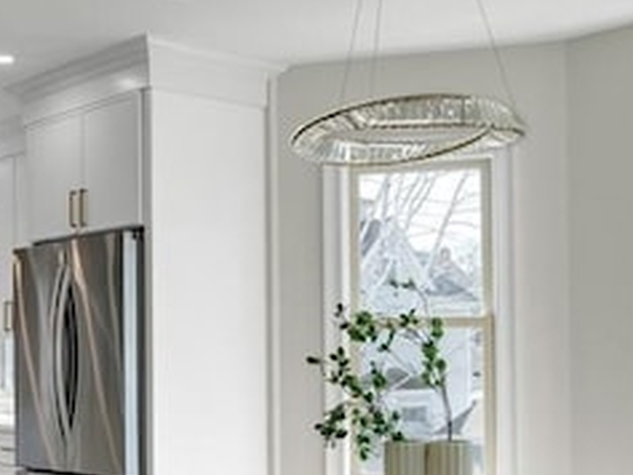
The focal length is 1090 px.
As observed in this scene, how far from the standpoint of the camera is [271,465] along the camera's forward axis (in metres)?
5.23

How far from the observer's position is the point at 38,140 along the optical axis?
541cm

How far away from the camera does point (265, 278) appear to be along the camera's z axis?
5296 millimetres

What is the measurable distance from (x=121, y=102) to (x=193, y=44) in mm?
422

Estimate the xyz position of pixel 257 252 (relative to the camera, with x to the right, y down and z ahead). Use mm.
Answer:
(-290, 72, 5280)

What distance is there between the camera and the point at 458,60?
207 inches

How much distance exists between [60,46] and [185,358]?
1.51 meters

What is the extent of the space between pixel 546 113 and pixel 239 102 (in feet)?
4.55

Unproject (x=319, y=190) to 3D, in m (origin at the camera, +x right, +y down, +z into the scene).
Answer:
(0.00, -0.22, 5.33)

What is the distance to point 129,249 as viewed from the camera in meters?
4.82

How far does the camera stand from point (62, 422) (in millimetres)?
5000

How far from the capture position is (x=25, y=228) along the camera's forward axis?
18.8 feet

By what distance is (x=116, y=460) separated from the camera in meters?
4.74

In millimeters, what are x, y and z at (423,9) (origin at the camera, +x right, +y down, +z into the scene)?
(411, -917, 4620)

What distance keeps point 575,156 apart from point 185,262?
1787mm

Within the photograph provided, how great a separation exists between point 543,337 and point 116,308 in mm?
1916

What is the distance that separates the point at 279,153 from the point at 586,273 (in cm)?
151

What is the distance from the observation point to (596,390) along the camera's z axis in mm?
4957
